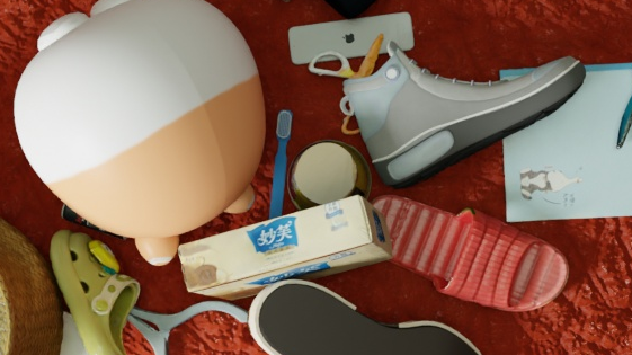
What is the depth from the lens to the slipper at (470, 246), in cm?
119.0
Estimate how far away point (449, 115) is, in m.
1.125
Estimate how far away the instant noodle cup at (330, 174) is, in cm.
117.5
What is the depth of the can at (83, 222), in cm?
123.3
